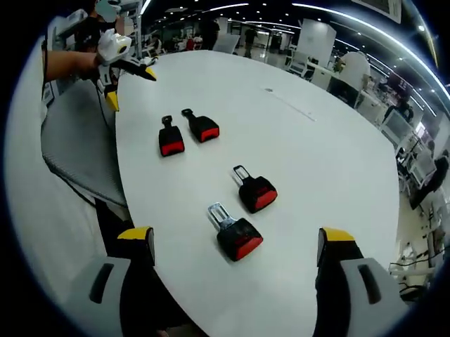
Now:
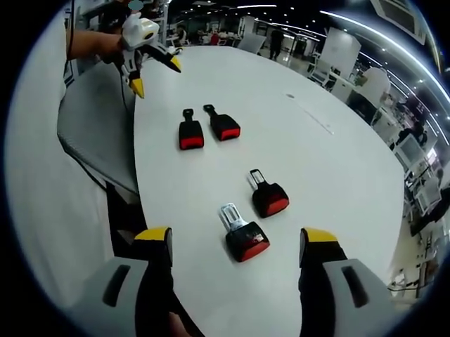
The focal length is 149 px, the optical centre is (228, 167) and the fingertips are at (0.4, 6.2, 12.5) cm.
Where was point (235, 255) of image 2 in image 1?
[229, 254]
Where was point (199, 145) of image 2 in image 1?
[180, 150]
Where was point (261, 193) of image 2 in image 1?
[247, 188]
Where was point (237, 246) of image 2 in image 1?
[230, 245]
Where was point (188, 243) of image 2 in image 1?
[178, 245]
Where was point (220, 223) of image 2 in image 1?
[209, 223]
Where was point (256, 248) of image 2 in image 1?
[249, 245]
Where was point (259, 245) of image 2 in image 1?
[252, 241]
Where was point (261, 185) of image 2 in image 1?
[246, 180]
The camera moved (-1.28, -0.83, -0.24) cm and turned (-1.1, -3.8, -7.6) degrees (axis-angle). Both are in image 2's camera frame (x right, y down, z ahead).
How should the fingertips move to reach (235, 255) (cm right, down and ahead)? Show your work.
Match in image 1: (229, 254)
Lens distortion: too large to triangulate
Depth ≈ 18.0 cm
Right of the camera ≈ 0.9 cm
Down from the camera ≈ 12.1 cm
From the fingertips = (right, down, depth) - fingertips = (0.9, 12.1, 18.0) - (0.4, 6.2, 12.5) = (0.5, 5.9, 5.5) cm
If I closed now, would that point be between the fingertips? no
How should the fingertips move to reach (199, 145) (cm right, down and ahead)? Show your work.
Match in image 1: (180, 150)
Lens distortion: small
Corrected for the turn = (180, 150) rotated by (1.1, 3.8, 7.6) degrees = (193, 142)
Parallax in x = 193 - 199 = -6 px, too small to triangulate
Depth ≈ 30.3 cm
Right of the camera ≈ -6.1 cm
Down from the camera ≈ -4.6 cm
From the fingertips = (right, down, depth) - fingertips = (-6.1, -4.6, 30.3) - (0.4, 6.2, 12.5) = (-6.5, -10.8, 17.8) cm
If I closed now, would that point be between the fingertips? no
